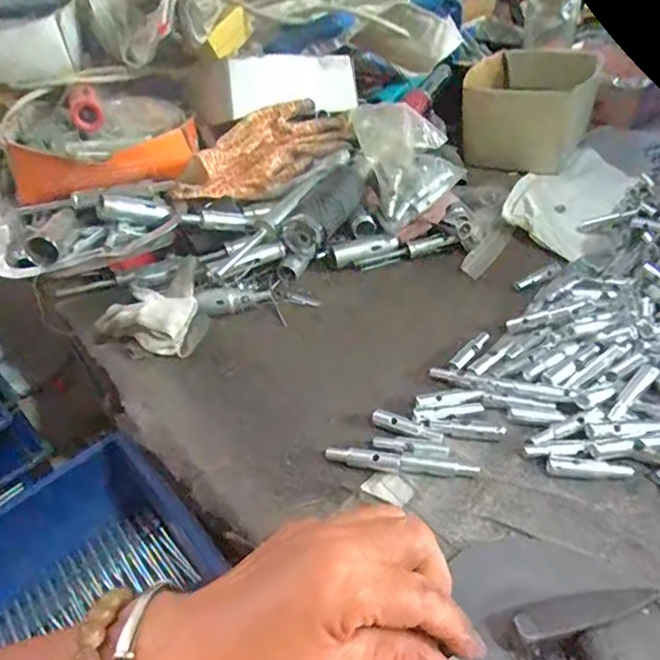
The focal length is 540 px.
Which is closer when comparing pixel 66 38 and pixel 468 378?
pixel 468 378

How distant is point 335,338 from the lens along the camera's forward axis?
476mm

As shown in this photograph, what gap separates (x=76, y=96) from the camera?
55.7cm

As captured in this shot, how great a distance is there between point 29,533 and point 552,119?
2.503 feet

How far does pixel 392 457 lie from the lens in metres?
0.361

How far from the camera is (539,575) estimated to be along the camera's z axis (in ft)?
0.989

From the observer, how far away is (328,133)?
1.972ft

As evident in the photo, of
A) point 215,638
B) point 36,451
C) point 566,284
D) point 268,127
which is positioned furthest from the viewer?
point 36,451

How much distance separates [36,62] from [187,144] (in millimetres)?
234

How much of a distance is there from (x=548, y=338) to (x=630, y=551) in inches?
6.83

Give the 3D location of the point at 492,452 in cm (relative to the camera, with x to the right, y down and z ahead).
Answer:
(11.2, 8.4, 36.9)

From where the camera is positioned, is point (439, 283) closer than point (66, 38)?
Yes

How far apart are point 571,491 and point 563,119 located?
1.516 feet

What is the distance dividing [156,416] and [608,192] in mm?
551

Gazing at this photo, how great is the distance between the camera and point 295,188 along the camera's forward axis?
22.10 inches

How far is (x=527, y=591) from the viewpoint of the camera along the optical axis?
29.4 centimetres

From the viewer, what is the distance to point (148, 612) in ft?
0.847

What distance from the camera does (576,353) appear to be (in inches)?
16.13

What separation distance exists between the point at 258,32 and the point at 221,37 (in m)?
0.057

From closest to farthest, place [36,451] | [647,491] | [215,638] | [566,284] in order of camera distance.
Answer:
[215,638], [647,491], [566,284], [36,451]

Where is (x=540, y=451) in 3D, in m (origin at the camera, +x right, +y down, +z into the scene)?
(0.142, 0.082, 0.363)

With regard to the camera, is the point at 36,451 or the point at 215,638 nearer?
the point at 215,638

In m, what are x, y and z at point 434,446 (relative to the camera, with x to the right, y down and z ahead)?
(0.071, 0.080, 0.369)
